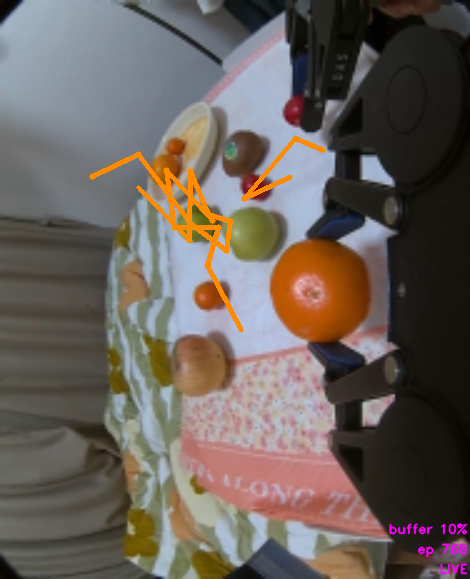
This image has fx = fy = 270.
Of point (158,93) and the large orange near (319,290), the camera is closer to the large orange near (319,290).
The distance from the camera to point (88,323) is 127 centimetres.
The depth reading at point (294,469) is 23 centimetres.
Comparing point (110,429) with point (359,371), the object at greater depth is point (110,429).
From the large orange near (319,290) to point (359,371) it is 5 centimetres.
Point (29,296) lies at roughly 105 centimetres from the camera.
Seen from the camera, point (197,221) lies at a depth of 33 centimetres.
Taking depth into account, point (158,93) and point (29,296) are 114 centimetres apart.
